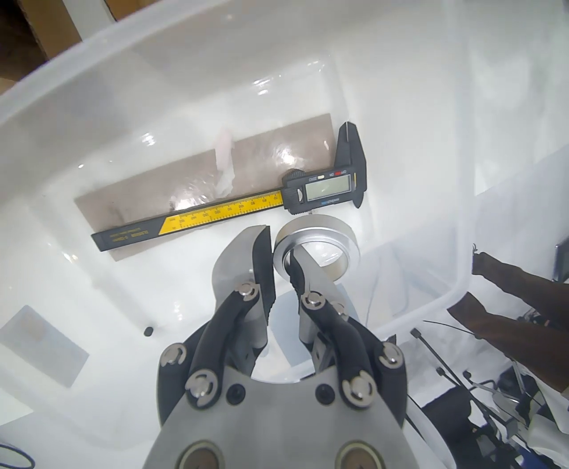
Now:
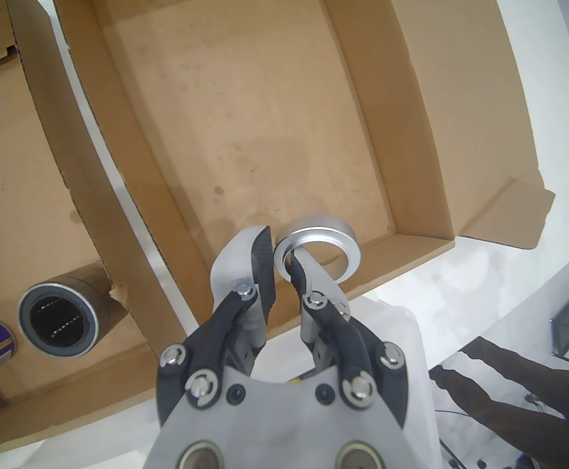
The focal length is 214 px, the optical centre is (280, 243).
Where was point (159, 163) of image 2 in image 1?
out of view
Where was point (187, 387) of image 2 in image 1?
on the gripper
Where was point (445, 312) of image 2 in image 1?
[474, 136]
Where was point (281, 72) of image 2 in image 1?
out of view
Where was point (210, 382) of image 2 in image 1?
on the gripper
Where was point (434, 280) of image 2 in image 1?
[466, 84]
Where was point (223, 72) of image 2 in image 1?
out of view
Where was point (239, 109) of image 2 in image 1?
out of view
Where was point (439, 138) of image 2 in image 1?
out of view
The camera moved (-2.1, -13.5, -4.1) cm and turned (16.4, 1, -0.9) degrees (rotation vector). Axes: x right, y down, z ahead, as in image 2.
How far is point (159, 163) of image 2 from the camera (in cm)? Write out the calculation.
Same point in image 1: out of view, so can't triangulate
Depth ≈ 18.1 cm
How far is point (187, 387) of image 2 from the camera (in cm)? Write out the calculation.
Same point in image 1: it moves with the camera, so can't triangulate
Depth ≈ 6.0 cm
